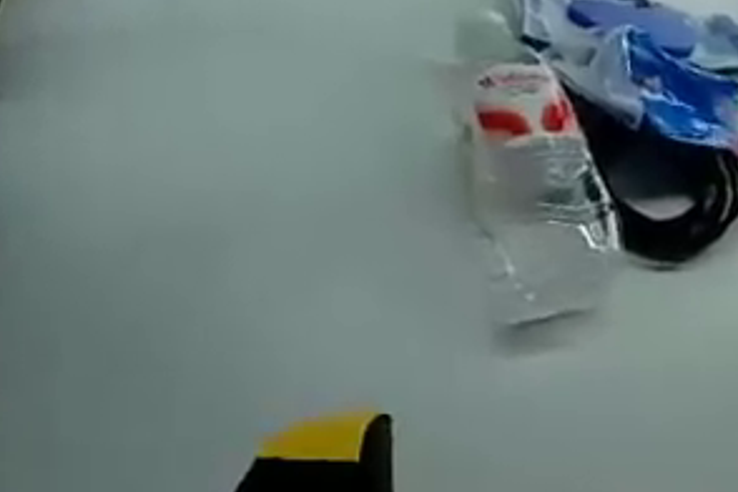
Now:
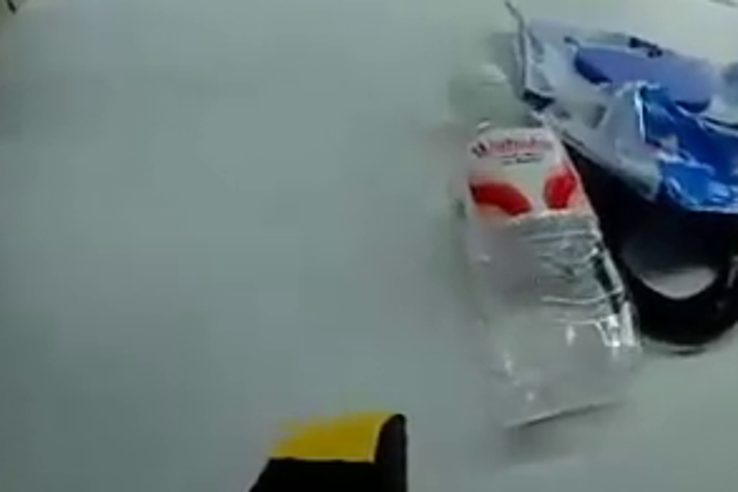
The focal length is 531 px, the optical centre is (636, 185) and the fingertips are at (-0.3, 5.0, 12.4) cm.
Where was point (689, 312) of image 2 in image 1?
[668, 232]
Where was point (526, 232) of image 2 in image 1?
[527, 151]
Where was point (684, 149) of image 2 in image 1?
[666, 89]
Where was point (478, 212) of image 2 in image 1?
[484, 135]
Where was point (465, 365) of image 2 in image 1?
[467, 271]
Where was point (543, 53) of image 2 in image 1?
[540, 4]
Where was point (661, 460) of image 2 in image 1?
[643, 360]
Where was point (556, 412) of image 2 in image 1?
[550, 314]
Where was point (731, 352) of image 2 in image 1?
[707, 270]
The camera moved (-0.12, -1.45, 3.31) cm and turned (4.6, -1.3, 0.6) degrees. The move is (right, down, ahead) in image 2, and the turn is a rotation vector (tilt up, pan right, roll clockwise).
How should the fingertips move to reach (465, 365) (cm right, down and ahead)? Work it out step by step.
Match in image 1: (467, 271)
Lens distortion: too large to triangulate
Estimated depth ≈ 20.1 cm
Right of the camera ≈ -7.0 cm
Down from the camera ≈ 7.4 cm
From the fingertips = (right, down, depth) - fingertips = (-7.0, 7.4, 20.1) - (-0.3, 5.0, 12.4) = (-6.7, 2.4, 7.7) cm
Between the fingers? no
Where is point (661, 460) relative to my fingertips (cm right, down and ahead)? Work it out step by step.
Match in image 1: (643, 360)
Lens distortion: too large to triangulate
Estimated depth ≈ 20.7 cm
Right of the camera ≈ 1.1 cm
Down from the camera ≈ 11.9 cm
From the fingertips = (right, down, depth) - fingertips = (1.1, 11.9, 20.7) - (-0.3, 5.0, 12.4) = (1.4, 6.9, 8.3) cm
Between the fingers? no
